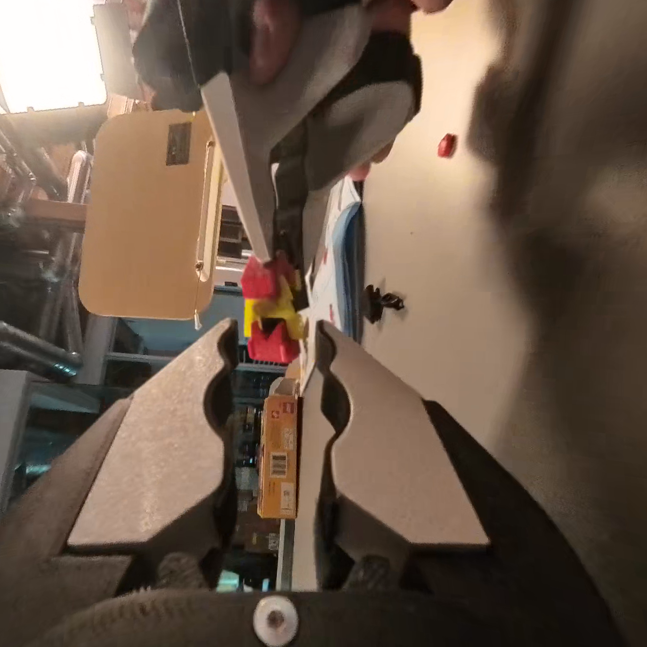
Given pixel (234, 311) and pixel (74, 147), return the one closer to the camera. I'd say pixel (74, 147).
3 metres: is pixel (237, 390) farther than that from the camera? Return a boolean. True
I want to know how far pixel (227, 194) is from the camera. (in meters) Roughly 4.38 metres from the viewpoint.
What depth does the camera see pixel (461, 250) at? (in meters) Somewhere near 0.16 metres.
